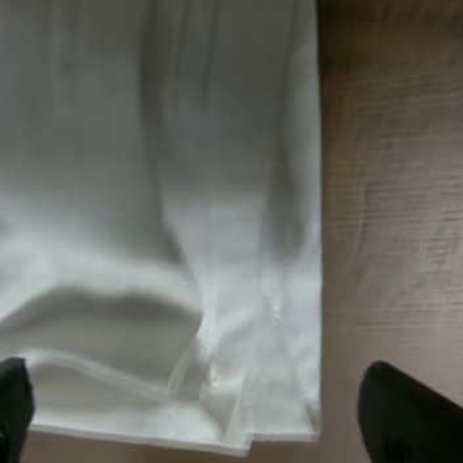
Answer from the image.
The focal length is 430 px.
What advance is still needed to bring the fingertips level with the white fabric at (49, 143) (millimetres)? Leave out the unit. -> 45
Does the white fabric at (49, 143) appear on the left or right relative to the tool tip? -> left
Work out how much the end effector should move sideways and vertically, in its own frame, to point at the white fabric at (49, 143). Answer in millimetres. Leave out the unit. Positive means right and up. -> -41, 43
